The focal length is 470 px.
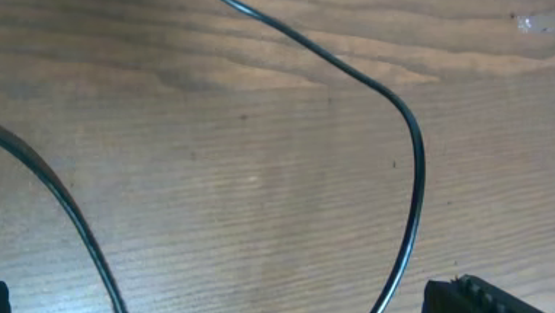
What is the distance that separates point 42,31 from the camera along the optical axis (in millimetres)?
225

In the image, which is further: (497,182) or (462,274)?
(497,182)

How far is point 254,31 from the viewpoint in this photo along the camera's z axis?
0.286 m

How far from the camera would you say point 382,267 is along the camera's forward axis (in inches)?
12.51

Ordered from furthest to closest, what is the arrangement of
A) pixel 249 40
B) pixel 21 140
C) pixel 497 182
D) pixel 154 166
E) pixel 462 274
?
pixel 497 182
pixel 462 274
pixel 249 40
pixel 154 166
pixel 21 140

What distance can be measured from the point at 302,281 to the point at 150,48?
0.531 ft

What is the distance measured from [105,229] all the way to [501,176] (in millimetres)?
296

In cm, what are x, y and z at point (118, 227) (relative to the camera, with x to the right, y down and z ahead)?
(-8.3, 3.7, 23.7)

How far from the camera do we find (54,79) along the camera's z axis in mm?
226

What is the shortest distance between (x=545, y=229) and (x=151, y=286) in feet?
1.035

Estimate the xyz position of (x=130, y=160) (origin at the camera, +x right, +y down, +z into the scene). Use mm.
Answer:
(-78, 2, 242)

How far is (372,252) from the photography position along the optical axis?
0.315 metres

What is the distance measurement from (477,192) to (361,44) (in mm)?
141

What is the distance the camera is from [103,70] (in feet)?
0.784

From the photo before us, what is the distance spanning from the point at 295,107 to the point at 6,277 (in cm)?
18.5

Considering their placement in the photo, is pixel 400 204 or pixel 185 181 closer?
pixel 185 181

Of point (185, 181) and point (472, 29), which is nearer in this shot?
point (185, 181)

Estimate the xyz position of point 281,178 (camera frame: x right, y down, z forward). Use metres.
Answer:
(0.001, 0.013, 0.286)

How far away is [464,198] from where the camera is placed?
0.359 metres

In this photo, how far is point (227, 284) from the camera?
0.865ft

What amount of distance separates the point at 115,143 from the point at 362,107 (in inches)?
6.48

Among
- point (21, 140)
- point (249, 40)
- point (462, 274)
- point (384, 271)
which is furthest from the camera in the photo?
point (462, 274)

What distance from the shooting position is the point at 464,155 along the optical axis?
1.191 ft
